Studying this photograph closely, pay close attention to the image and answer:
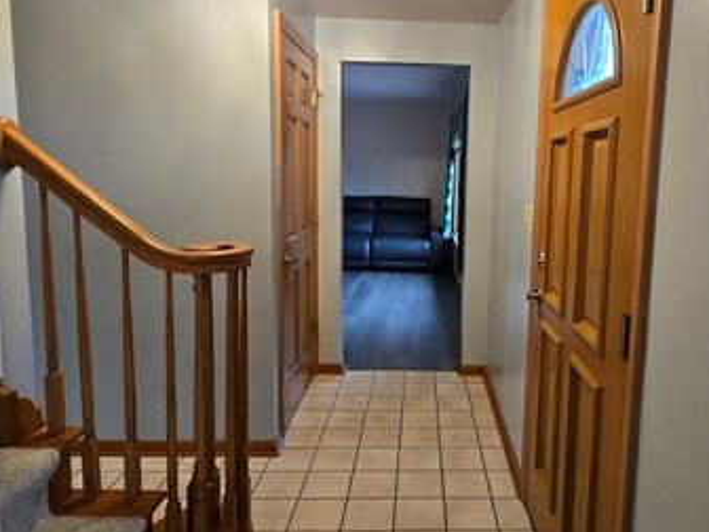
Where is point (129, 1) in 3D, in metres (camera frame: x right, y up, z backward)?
(-0.96, 1.19, -2.36)

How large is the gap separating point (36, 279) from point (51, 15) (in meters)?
1.18

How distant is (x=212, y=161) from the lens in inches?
97.1

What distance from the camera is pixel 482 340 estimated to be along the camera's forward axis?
11.2 feet

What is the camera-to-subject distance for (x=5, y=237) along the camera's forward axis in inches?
65.2

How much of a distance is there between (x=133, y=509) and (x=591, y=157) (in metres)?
1.65

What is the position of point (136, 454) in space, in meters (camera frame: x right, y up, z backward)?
(-0.63, -0.56, -1.71)

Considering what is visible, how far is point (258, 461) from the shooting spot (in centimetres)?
263

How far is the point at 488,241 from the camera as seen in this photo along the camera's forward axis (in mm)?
3234

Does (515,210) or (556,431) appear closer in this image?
(556,431)

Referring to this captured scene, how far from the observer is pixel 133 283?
8.40 feet

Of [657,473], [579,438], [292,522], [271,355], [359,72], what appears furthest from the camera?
[359,72]

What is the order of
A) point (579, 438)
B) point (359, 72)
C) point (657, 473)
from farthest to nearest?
point (359, 72), point (579, 438), point (657, 473)

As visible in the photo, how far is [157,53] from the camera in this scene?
7.86 ft

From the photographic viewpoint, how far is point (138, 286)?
8.42 ft

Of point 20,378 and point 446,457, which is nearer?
point 20,378

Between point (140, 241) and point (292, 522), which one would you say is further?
point (292, 522)

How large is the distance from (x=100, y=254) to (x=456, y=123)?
4.17m

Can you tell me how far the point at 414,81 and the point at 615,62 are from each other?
14.3 feet

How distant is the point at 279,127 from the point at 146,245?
1.11 meters

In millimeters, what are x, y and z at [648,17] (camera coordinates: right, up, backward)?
(605, 508, -904)

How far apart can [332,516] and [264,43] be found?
206 cm

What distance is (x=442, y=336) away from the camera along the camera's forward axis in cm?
435
